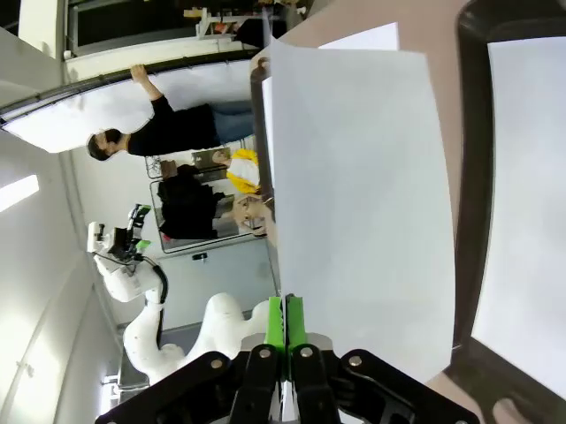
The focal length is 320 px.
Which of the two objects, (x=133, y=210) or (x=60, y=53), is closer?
(x=133, y=210)

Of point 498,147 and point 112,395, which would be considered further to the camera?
point 112,395

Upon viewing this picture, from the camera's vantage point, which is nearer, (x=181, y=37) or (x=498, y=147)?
(x=498, y=147)

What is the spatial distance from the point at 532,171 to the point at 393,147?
14.5 cm

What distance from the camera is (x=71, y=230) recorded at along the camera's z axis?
11.475 ft

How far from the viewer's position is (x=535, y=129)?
0.193 m

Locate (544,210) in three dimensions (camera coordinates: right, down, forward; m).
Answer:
(0.212, -0.008, 0.200)

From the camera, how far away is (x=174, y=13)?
356.3 centimetres

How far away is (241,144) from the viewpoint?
14.782 feet

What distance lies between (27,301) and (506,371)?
3.115 m

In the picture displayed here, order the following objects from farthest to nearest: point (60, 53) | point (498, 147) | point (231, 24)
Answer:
point (60, 53) → point (231, 24) → point (498, 147)

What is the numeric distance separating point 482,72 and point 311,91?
18.0cm

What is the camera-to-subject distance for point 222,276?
4794 millimetres

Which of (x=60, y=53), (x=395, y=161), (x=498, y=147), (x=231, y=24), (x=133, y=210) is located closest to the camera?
(x=395, y=161)

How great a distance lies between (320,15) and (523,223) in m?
0.454

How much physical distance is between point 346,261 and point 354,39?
37.5 cm

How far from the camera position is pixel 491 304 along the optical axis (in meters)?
0.269

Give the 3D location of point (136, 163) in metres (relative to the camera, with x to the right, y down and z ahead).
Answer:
(-2.019, -0.771, 3.979)

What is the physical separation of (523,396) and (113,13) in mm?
5125

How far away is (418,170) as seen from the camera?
18.2 centimetres

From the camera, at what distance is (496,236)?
254mm

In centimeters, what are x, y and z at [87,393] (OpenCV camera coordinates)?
(-215.2, 187.8, 262.4)

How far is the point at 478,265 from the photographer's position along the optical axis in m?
0.278
